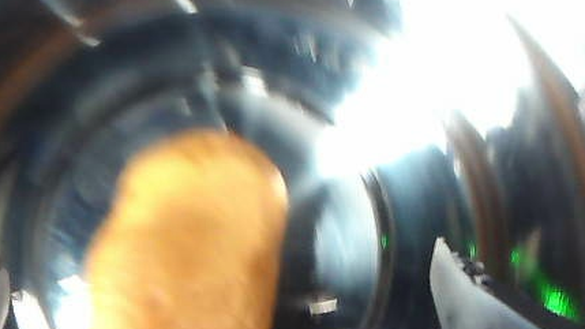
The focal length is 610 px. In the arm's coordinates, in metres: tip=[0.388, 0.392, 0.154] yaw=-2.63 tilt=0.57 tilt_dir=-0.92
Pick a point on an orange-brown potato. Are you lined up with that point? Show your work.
Orange-brown potato: at (184, 251)
Spot straight below the gripper: (231, 269)
Gap right in the image: about -0.011 m
Gap up in the image: about 0.004 m
Image right, in the arm's axes = (cos(yaw), sin(yaw)) = (cos(-2.63), sin(-2.63)) = (-0.872, -0.490)
Image up, in the arm's axes = (-sin(yaw), cos(yaw)) = (0.490, -0.872)
Move = gap right * image right + gap up * image up = -0.011 * (-0.872, -0.490) + 0.004 * (0.490, -0.872) = (0.012, 0.002) m
New position = tip + move = (0.388, 0.392) + (0.012, 0.002) = (0.400, 0.394) m
Length of the move = sqrt(0.012^2 + 0.002^2) = 0.012 m
Lined up (within 0.02 m)? 0.012 < 0.02, so yes
